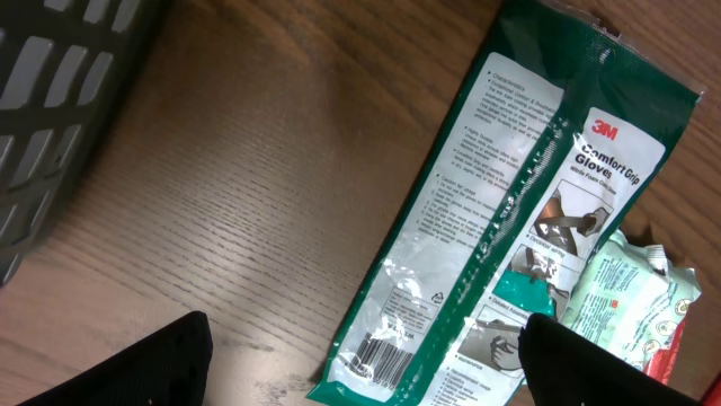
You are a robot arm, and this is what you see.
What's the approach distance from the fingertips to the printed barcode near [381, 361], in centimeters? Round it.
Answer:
11
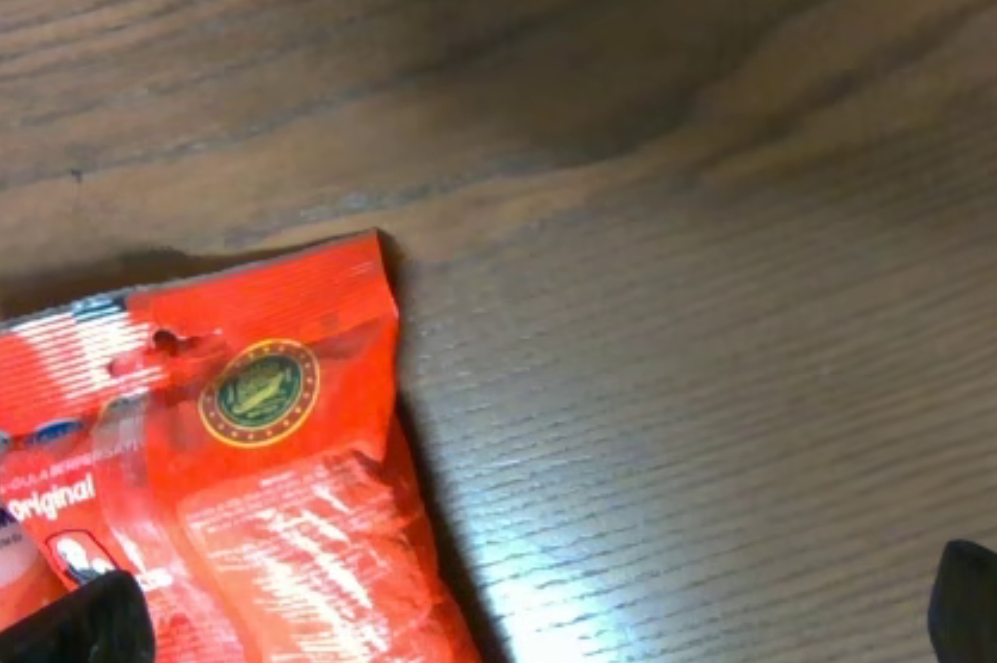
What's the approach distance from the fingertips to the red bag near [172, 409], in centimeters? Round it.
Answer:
9
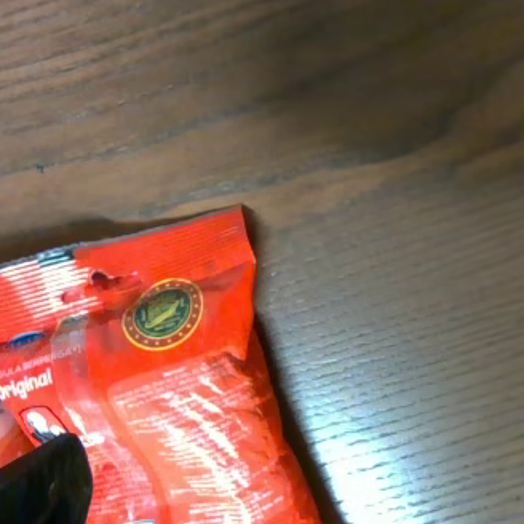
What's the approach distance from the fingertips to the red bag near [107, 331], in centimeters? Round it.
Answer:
8
